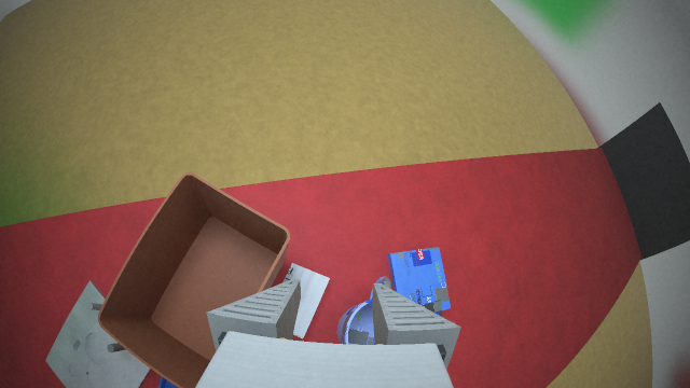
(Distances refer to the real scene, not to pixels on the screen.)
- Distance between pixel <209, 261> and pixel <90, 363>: 10.0 inches
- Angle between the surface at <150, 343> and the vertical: 0°
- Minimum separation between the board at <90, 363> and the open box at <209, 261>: 1.0 inches
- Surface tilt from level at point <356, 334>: 0°
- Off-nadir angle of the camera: 28°
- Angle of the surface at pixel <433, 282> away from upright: 90°
